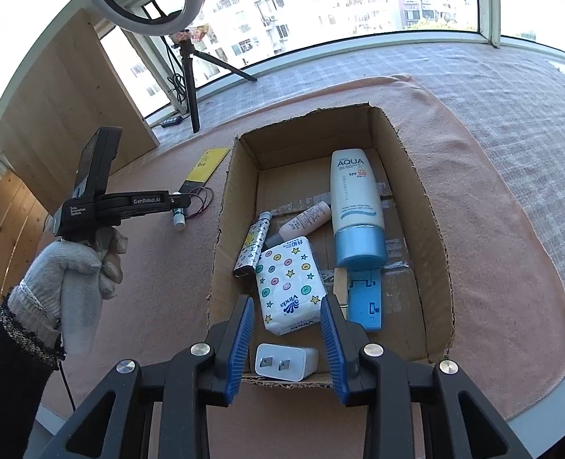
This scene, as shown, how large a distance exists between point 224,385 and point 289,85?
0.52 metres

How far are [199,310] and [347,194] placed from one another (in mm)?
196

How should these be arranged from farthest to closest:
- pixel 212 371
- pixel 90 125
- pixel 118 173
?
1. pixel 118 173
2. pixel 90 125
3. pixel 212 371

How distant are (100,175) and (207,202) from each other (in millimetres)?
160

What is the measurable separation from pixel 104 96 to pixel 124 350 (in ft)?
1.66

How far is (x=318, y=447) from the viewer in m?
0.15

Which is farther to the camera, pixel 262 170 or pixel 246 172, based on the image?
pixel 262 170

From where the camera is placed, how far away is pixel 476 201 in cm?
21.3

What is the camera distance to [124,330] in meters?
0.28

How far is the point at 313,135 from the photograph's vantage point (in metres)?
0.28

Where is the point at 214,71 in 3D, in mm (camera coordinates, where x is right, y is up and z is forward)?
(-174, 404, 541)

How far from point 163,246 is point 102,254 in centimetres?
10.8

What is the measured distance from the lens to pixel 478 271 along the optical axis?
0.18 m

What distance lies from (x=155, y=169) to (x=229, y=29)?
381 mm

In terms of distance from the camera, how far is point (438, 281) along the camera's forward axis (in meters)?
0.15

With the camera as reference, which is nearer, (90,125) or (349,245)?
(349,245)

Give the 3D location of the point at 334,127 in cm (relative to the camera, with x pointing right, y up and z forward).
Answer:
(6.0, 11.9, 27.4)

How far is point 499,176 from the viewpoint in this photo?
0.705 feet

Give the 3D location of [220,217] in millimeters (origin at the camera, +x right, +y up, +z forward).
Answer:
(-56, 11, 226)

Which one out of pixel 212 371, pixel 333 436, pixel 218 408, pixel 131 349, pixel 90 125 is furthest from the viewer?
pixel 90 125

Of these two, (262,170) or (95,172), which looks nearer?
(95,172)

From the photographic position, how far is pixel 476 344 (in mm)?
151

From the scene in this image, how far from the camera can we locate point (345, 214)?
0.707 feet
